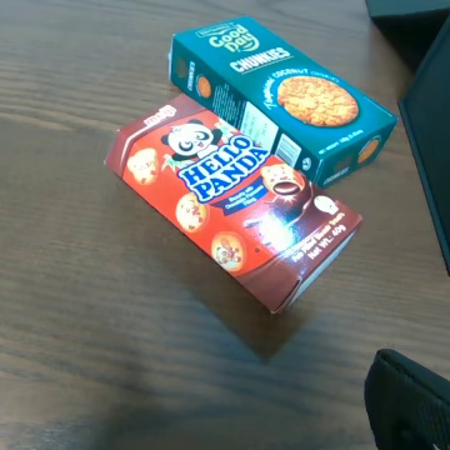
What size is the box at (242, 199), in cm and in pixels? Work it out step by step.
Real span ≈ 13.7 cm
Endpoints: (149, 116), (322, 270)
Apparent span = √((322 - 149)² + (270 - 116)²) = 232 px
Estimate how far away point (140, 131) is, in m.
0.246
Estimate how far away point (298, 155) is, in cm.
25.2
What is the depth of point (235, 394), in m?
0.197
